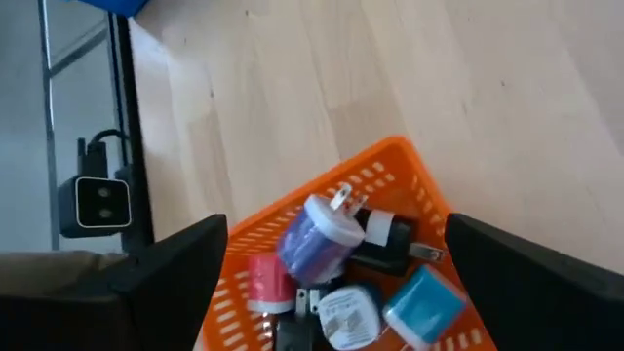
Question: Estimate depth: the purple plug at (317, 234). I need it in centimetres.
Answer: 14.9 cm

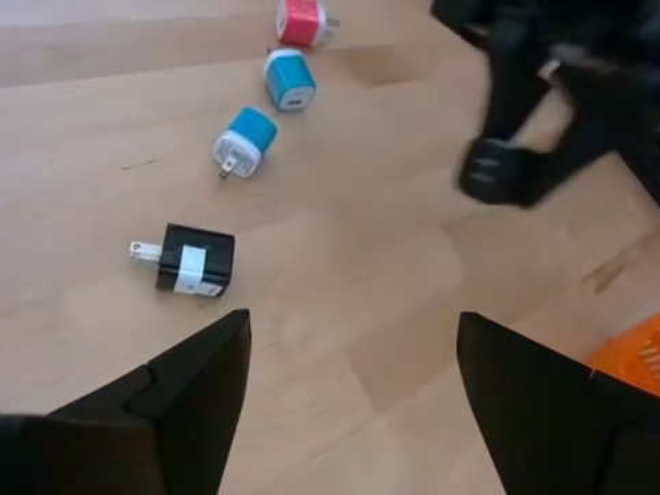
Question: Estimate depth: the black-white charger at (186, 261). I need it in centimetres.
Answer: 23.6 cm

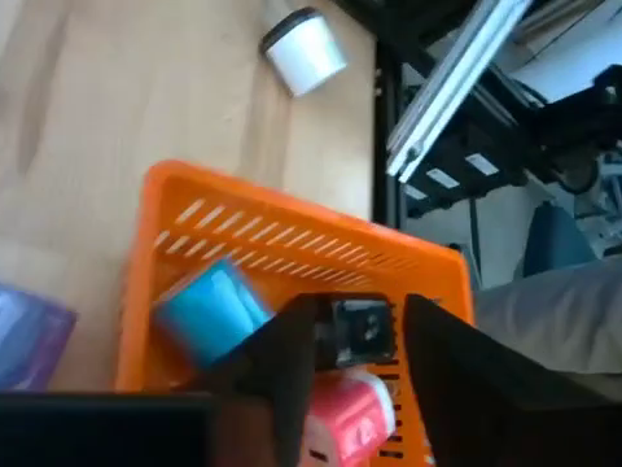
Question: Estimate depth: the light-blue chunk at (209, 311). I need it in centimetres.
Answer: 13.2 cm

